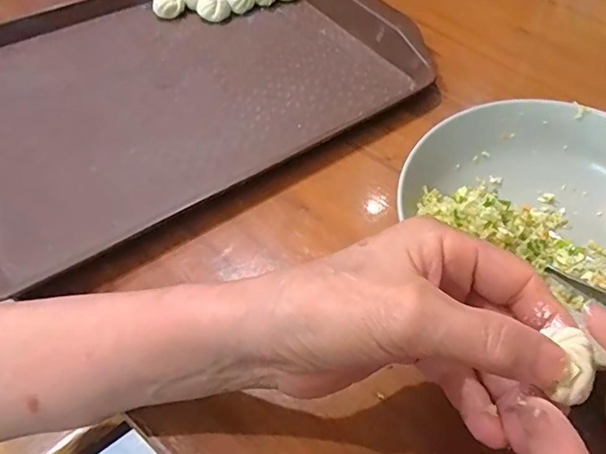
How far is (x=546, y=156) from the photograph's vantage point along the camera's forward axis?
34.4cm

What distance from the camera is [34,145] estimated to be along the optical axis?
1.387 ft

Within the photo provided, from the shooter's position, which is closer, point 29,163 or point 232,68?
point 29,163

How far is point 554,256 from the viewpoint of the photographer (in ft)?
0.98

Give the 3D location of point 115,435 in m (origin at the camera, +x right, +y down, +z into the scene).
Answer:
(-0.157, 0.179, 0.444)

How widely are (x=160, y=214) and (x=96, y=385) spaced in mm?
132

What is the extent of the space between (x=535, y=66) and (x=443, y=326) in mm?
983

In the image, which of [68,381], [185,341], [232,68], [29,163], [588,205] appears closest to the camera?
[185,341]

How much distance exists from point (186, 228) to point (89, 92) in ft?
0.61

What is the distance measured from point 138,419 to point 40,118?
284mm

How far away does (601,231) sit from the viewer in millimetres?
314

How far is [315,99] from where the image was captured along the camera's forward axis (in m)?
0.43

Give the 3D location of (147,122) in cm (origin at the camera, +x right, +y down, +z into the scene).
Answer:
(-12.1, -8.4, 42.5)

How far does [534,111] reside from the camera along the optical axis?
335mm

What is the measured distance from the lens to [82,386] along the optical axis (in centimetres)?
24.3

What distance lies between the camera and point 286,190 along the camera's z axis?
14.74 inches

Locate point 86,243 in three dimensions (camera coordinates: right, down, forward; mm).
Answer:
(-133, 11, 335)

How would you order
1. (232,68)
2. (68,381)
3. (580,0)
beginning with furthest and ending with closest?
1. (580,0)
2. (232,68)
3. (68,381)

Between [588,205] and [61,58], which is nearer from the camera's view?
[588,205]

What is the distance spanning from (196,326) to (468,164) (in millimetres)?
230

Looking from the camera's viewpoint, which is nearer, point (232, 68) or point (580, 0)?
point (232, 68)

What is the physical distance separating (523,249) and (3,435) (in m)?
0.31

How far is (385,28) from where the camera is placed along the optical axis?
46.0 centimetres
